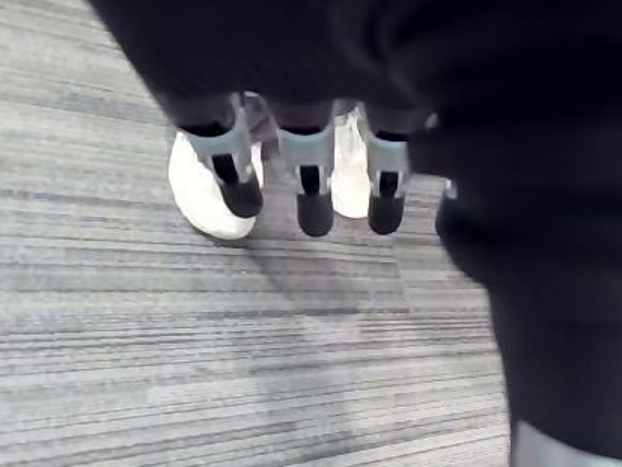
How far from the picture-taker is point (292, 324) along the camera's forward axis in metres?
0.545

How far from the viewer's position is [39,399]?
433mm

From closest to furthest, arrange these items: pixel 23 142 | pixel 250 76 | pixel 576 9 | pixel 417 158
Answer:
pixel 576 9 < pixel 417 158 < pixel 250 76 < pixel 23 142

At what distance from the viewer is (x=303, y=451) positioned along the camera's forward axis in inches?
18.87

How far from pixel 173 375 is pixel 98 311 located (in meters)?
0.099

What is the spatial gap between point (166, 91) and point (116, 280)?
0.442 meters

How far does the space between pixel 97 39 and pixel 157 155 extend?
174 millimetres

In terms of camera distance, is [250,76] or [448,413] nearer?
[250,76]

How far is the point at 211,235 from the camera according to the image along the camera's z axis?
56.6 cm

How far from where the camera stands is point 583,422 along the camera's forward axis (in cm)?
5.4

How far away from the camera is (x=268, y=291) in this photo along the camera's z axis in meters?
0.555

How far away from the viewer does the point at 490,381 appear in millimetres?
603

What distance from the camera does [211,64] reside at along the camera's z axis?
9.4cm

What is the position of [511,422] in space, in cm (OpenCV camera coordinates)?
(3.3, 3.1, 6.8)

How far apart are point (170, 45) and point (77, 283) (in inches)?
18.08

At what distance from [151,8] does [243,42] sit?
1.5cm

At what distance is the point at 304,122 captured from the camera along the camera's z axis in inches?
5.56

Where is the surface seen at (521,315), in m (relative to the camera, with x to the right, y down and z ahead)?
(0.029, 0.011, 0.058)

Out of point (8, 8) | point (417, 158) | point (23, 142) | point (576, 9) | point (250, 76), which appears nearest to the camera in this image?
point (576, 9)

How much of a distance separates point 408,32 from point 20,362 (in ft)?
1.618

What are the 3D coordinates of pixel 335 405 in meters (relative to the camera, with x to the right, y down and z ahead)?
(0.028, 0.201, 0.514)

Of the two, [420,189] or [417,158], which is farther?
[420,189]
